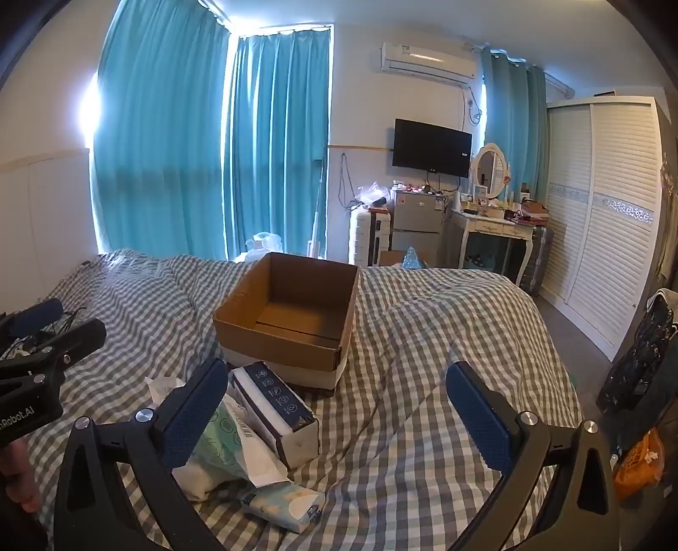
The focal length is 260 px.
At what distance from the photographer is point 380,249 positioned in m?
1.991

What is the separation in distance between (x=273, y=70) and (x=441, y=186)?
1.908 metres

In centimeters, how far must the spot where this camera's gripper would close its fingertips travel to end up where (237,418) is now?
14.0

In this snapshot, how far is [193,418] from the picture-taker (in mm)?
71

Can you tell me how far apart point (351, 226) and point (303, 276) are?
1685 mm

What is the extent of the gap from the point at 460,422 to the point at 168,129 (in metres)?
1.865

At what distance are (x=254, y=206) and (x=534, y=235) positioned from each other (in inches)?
102.72

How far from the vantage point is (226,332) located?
0.335 metres

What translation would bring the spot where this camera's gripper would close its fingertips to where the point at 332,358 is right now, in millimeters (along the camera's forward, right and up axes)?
(185, -9, -55)

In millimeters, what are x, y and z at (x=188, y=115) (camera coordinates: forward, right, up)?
(1309, -1037, 1176)

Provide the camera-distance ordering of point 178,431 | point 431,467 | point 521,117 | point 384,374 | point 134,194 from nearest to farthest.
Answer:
point 178,431, point 431,467, point 384,374, point 134,194, point 521,117

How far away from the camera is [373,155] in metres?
2.045

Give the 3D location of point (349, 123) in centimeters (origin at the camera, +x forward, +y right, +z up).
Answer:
(194.4, 9.5, 138.3)

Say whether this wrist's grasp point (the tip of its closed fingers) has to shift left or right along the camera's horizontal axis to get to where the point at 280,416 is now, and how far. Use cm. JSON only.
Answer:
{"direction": "left", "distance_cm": 5.9}

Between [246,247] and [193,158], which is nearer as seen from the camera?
[193,158]

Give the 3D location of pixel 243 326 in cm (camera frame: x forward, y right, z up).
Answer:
(43.4, -16.5, -7.3)

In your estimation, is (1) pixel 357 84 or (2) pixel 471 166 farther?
(2) pixel 471 166

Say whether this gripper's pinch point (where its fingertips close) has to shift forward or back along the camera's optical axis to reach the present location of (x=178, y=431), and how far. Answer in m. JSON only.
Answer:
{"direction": "back", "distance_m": 0.069}

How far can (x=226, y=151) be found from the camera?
200.3 cm

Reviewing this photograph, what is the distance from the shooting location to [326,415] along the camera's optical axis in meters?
0.323

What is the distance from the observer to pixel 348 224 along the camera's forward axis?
7.593 ft

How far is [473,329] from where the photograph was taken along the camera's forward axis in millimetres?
391

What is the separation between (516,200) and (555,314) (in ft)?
3.780

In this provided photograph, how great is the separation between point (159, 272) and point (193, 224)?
1.251 metres

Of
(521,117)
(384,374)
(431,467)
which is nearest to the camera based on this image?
(431,467)

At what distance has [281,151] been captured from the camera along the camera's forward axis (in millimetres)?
2109

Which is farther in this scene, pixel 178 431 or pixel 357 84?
pixel 357 84
